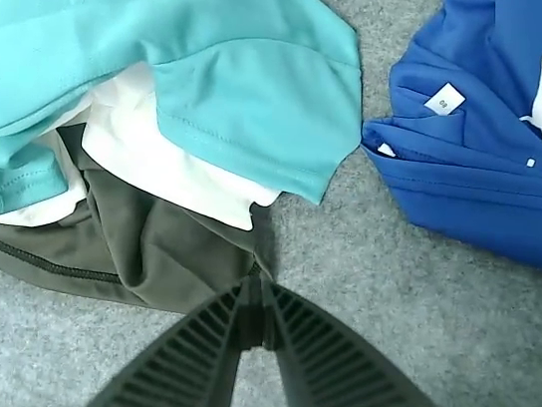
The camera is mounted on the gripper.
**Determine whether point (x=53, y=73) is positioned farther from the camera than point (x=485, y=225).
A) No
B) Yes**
A

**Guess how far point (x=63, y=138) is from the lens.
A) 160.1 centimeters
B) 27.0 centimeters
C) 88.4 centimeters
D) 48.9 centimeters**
B

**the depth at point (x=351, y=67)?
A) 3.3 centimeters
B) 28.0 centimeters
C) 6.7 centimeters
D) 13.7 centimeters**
B

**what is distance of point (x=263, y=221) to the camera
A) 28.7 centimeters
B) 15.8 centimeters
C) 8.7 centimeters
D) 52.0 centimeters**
A

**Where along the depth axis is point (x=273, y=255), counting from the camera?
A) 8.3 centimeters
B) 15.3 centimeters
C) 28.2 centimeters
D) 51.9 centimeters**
C

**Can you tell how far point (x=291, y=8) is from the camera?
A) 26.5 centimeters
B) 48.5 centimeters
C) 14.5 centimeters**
A

